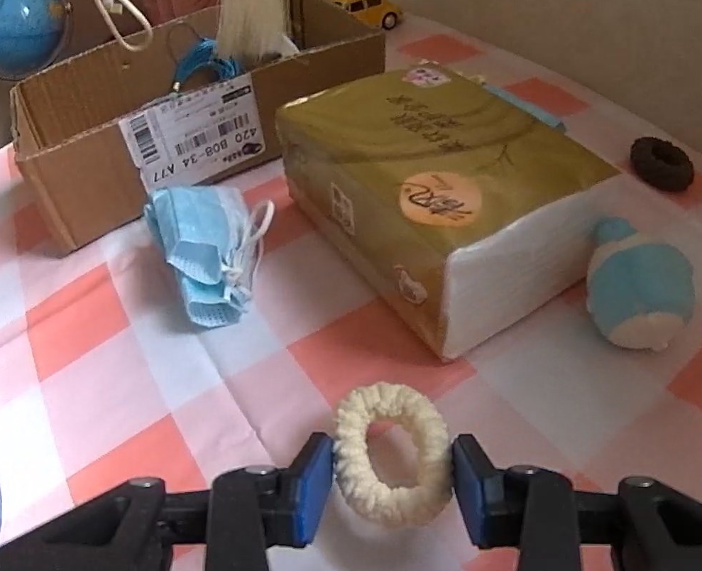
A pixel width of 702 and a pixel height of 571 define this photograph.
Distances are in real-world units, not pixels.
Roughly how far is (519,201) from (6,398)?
24.6cm

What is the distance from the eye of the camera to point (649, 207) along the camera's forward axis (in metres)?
0.262

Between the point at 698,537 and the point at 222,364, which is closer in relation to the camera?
the point at 698,537

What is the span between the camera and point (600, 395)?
188mm

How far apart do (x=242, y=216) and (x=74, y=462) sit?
137mm

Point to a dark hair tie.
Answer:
[661,161]

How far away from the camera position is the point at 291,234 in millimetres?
269

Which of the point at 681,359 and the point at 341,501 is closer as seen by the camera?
the point at 341,501

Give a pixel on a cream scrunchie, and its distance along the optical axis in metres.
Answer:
(390,454), 0.179 metres

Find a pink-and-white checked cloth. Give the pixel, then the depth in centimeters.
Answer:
(130, 341), 23.0 centimeters

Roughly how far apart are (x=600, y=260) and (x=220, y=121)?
0.686 ft

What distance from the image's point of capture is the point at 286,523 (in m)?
0.097

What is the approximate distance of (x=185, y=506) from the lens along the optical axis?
9.3 cm

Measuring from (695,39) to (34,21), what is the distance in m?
1.022

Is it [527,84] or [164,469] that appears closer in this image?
[164,469]

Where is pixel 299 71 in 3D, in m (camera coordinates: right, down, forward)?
(-0.031, -0.123, 0.287)

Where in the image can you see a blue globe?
[18, 26]

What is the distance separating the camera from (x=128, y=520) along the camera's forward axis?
8.0 centimetres

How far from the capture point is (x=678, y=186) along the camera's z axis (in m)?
0.266

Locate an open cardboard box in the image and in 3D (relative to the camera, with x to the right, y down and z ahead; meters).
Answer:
(116, 142), at (-0.123, -0.076, 0.251)

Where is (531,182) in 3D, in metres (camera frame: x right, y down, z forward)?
(0.066, -0.039, 0.186)

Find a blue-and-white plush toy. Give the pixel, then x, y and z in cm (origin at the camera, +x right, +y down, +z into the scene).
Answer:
(642, 284), at (10.8, -0.2, 17.5)

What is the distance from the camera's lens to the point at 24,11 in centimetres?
75.0
